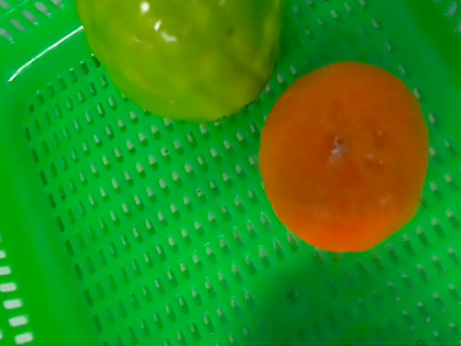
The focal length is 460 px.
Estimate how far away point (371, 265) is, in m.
0.184
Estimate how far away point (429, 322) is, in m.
0.177
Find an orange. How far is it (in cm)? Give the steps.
Location: (345, 135)
Endpoints: (259, 156), (427, 156)
Span in pixels = 427 - 259 = 168 px
Physical span ≈ 5.7 cm
Depth = focal length × physical span / span in pixels = 460 × 5.7 / 168 = 15.6 cm
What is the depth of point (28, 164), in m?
0.221
